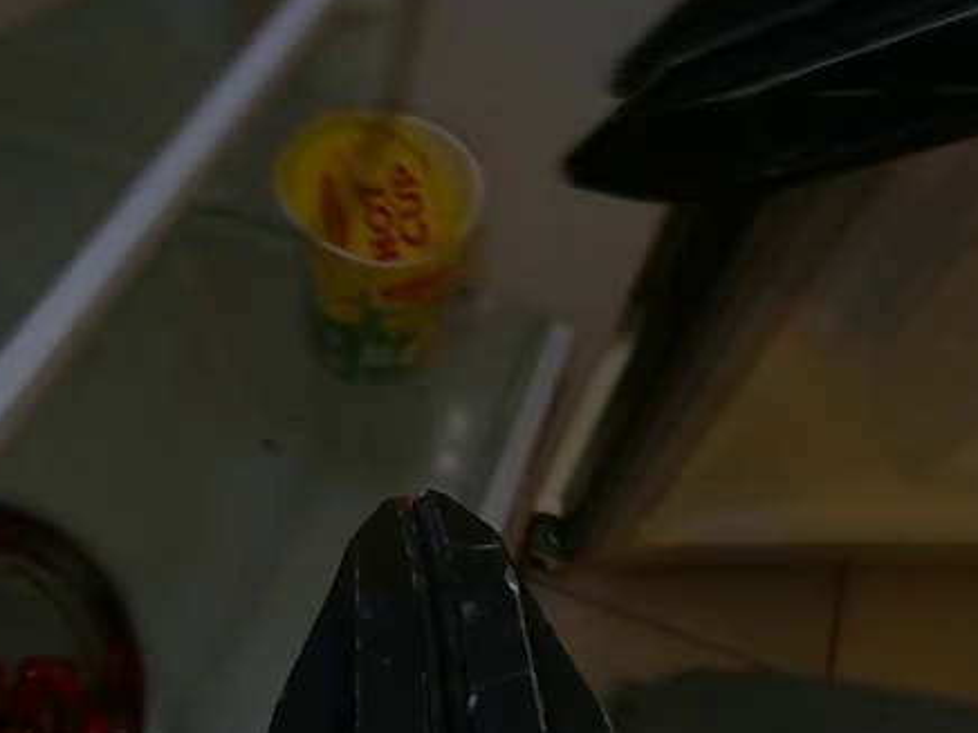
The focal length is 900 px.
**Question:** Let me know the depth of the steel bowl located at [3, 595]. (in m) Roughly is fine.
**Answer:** 0.32 meters from the camera.

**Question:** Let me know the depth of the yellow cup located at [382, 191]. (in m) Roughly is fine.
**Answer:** 0.36 meters from the camera.

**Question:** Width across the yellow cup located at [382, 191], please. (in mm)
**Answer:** Approximately 68 millimeters.

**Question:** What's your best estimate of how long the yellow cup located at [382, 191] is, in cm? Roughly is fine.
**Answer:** My estimate is 11 centimeters.

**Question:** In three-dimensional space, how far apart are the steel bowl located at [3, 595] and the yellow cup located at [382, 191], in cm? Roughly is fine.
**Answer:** 21 centimeters

